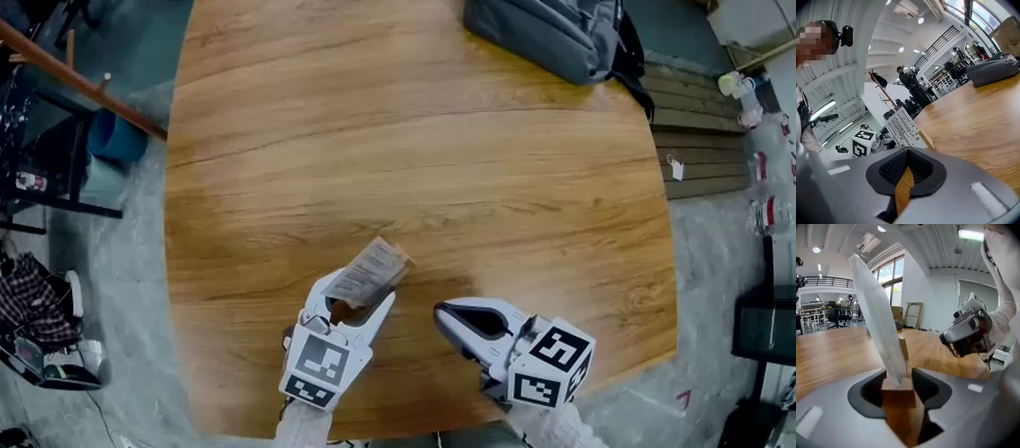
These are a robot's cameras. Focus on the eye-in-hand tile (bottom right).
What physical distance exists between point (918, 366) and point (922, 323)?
2.55 metres

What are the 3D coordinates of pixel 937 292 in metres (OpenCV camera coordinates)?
(1.106, -1.545, 2.121)

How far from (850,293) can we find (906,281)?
458.9 cm

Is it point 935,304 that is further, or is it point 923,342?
point 935,304

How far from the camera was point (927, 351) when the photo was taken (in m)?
0.28

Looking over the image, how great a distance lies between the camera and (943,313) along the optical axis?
2.17 meters

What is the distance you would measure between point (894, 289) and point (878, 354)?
13.432ft

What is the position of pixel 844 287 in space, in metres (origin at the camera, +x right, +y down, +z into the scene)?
(-4.572, -3.762, 2.958)

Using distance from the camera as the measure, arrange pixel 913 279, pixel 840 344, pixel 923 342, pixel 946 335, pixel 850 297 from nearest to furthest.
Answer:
pixel 946 335, pixel 840 344, pixel 923 342, pixel 850 297, pixel 913 279

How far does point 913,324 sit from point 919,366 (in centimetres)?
256.0

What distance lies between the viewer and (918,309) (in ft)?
8.34

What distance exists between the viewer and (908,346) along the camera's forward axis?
307 mm

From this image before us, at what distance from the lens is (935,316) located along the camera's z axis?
2.32 m

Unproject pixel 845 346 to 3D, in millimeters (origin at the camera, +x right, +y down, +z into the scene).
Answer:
(-256, 43, 208)

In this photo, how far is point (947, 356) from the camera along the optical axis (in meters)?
0.25

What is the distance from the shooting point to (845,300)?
1005 mm

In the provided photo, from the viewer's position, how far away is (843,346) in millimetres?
201

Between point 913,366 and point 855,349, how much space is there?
0.22 meters

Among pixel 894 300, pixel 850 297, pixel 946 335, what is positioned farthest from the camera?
pixel 894 300

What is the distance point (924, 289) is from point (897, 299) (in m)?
1.52

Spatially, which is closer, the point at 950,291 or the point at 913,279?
the point at 950,291

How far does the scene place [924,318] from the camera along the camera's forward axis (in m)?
2.53

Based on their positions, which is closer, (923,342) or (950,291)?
(923,342)
